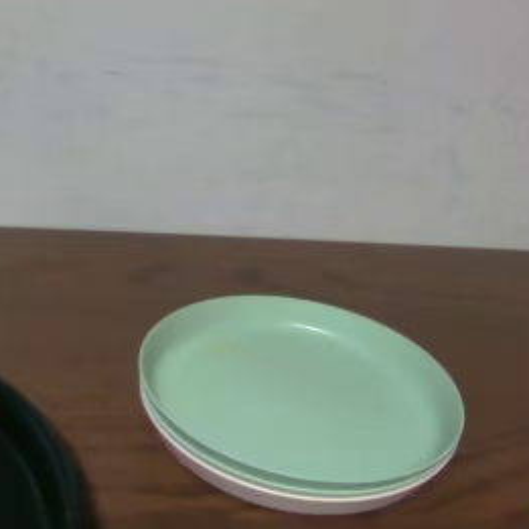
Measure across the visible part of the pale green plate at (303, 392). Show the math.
Actual span ≈ 18.1 cm
Opposite edges: (141, 370), (462, 418)
Span in the image = sqrt((462 - 141)^2 + (418 - 370)^2) = 325 px
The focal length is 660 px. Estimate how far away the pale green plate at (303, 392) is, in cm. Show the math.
Depth = focal length * actual span / span in the image = 660 * 18.1 / 325 = 36.8 cm
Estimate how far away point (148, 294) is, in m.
0.512
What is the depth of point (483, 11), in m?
0.528
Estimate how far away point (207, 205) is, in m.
0.602
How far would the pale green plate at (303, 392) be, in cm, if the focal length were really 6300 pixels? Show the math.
Depth = focal length * actual span / span in the image = 6300 * 18.1 / 325 = 350.9 cm
